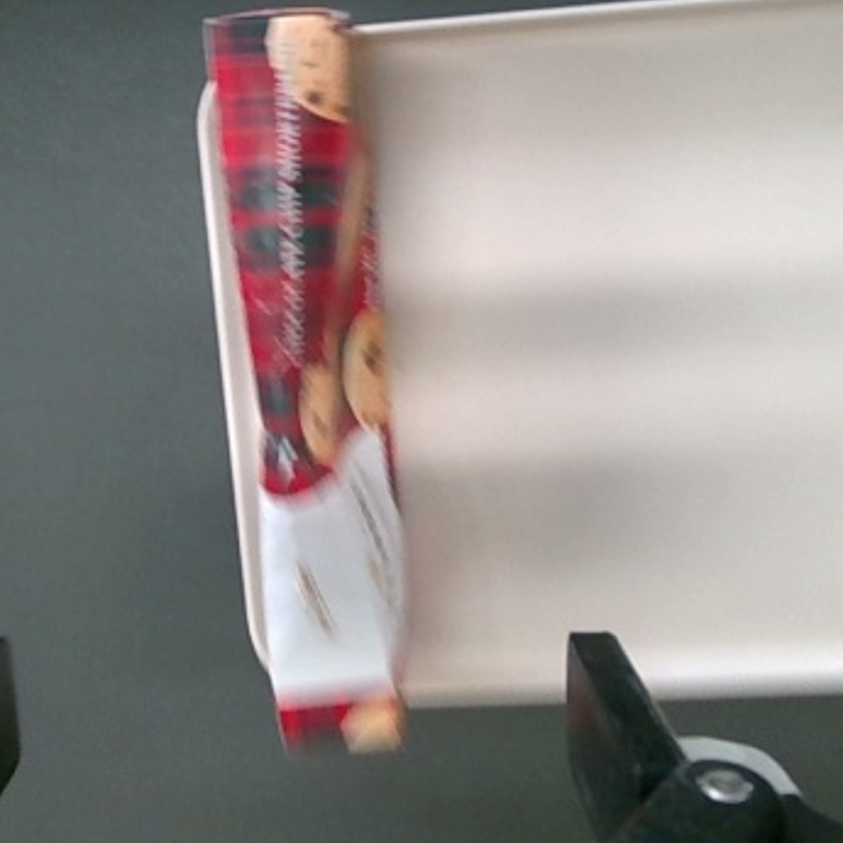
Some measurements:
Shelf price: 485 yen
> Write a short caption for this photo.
Red tartan cookie box on a white tray
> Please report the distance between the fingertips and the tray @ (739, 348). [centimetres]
26.0 centimeters
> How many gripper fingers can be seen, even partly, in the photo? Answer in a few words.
Two fingers
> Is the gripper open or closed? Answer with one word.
Open
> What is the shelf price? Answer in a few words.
485 yen
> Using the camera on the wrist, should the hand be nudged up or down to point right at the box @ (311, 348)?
up
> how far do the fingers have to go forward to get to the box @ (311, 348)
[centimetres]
13.2 centimeters
